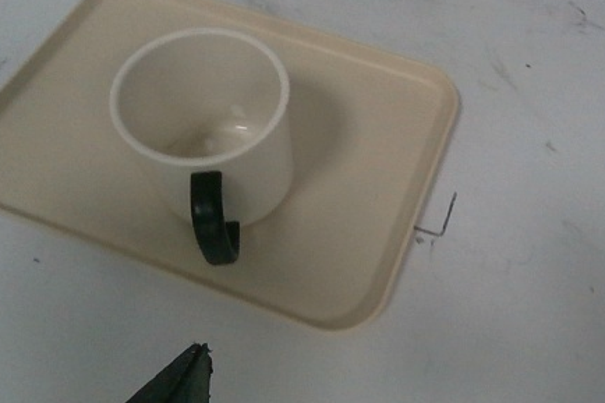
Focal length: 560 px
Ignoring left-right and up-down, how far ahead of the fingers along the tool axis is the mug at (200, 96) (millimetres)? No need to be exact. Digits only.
278

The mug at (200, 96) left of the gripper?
yes

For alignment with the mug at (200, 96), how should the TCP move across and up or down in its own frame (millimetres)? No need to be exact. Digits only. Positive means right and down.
[-120, 40]

